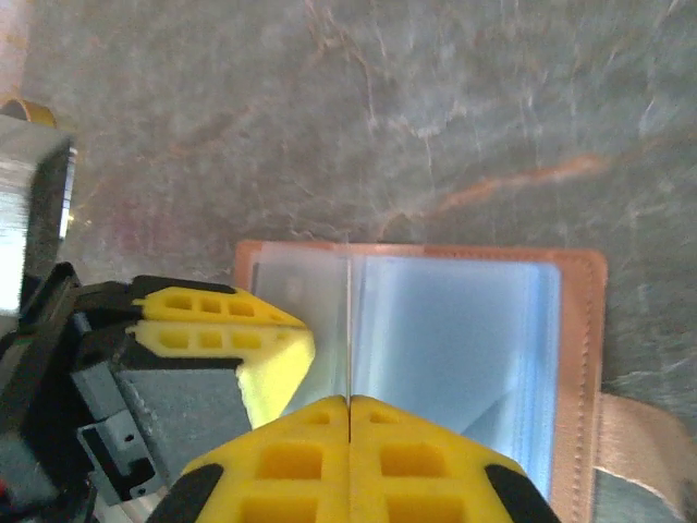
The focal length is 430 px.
From where the picture was taken, pixel (123, 405) is about 5.2 inches away.
Pixel (316, 251) sits 7.5 inches from the camera.
Seen from the camera, pixel (647, 148) lies at a depth of 4.8 inches.
Of pixel (285, 487) and pixel (358, 93), the more remote from the camera is pixel (358, 93).
The range from the camera to pixel (545, 75) is 5.5 inches.
The estimated depth of pixel (492, 389) from the camera is 5.5 inches.
